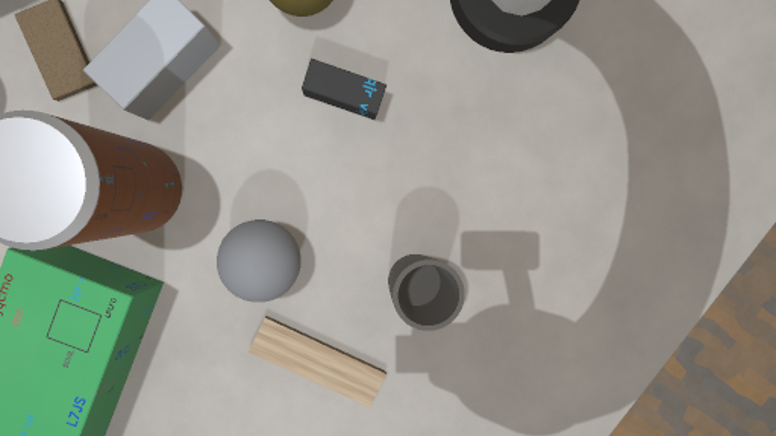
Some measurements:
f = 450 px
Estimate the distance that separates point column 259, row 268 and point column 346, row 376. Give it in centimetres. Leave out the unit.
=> 12
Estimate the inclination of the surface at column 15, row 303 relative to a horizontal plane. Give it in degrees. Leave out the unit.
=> 0
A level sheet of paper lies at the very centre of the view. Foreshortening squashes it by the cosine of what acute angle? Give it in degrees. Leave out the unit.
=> 7
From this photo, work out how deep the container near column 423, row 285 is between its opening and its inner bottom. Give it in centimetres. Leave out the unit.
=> 5
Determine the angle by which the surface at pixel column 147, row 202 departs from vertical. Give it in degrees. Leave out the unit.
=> 0
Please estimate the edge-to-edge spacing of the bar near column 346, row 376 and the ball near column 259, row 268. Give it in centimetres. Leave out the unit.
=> 2
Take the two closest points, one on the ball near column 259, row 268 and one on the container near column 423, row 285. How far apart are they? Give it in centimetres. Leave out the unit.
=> 6
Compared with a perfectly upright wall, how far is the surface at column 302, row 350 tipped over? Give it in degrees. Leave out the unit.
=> 90
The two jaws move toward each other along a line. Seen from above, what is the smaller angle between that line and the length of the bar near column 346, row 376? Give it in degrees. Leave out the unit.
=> 25
